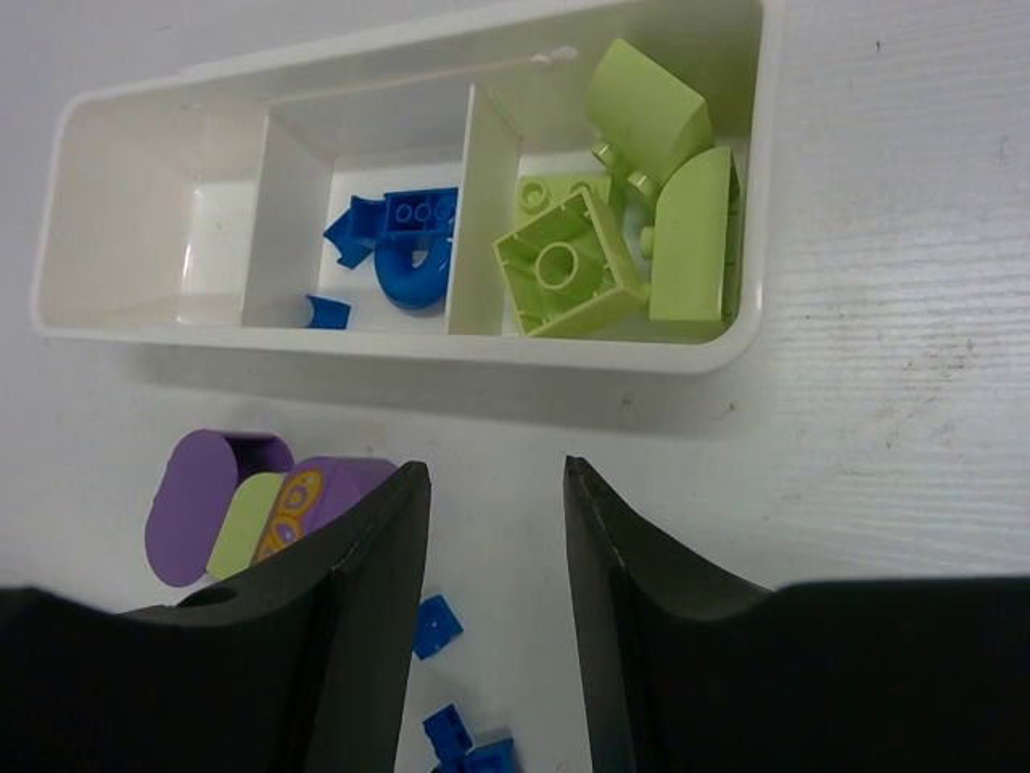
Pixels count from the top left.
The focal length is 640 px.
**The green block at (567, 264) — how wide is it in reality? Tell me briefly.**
Best guess: 3.4cm.

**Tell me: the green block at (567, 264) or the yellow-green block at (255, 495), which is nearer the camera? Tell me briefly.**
Pretty sure it's the green block.

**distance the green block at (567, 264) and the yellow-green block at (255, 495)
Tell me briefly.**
Roughly 14.2cm.

